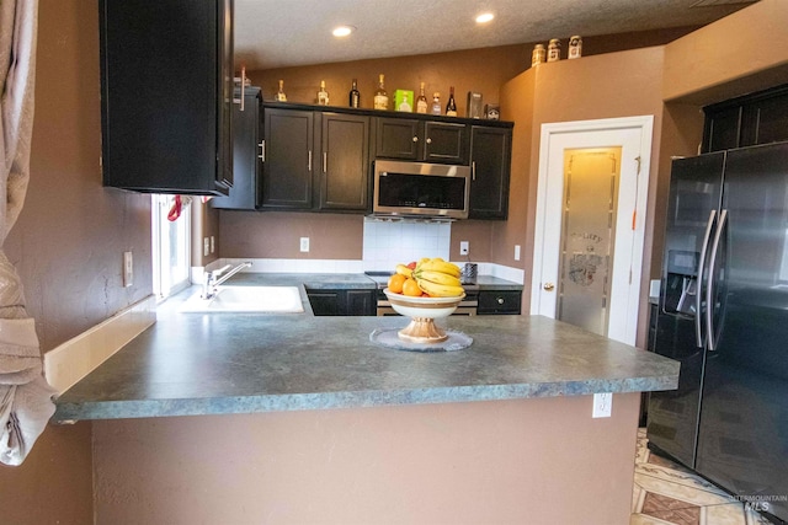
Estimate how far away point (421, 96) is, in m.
3.807
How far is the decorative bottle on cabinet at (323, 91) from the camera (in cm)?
362.3
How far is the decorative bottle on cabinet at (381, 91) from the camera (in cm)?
369.9
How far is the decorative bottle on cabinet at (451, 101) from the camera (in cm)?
387.9
